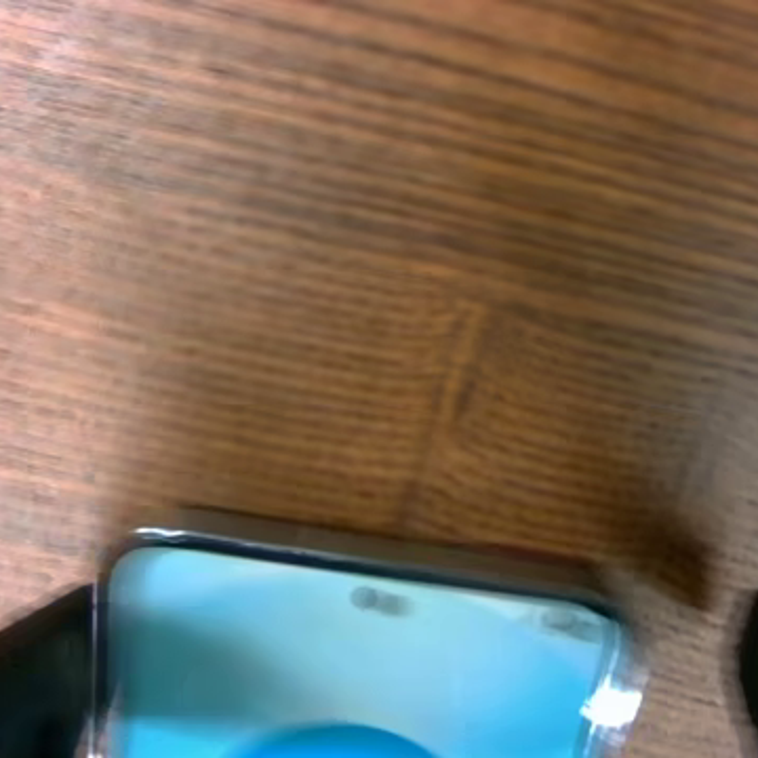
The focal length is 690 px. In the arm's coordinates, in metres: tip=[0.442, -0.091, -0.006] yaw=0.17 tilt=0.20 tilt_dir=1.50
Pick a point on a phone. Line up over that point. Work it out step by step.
Phone: at (302, 641)
Going straight down, the gripper lands at: (426, 622)
Gap right in the picture: about -0.017 m
Gap up in the picture: about 0.001 m
Picture right, in the arm's axes = (cos(yaw), sin(yaw)) = (cos(0.17), sin(0.17)) = (0.986, 0.169)
Picture up, in the arm's axes = (-sin(yaw), cos(yaw)) = (-0.169, 0.986)
Move = gap right * picture right + gap up * picture up = -0.017 * (0.986, 0.169) + 0.001 * (-0.169, 0.986) = (-0.017, -0.002) m
Goal = tip + move = (0.442, -0.091) + (-0.017, -0.002) = (0.425, -0.093) m
Distance to move = sqrt((-0.017)^2 + (-0.002)^2) = 0.017 m
Already lined up (within 0.02 m)? 0.017 < 0.02, so yes
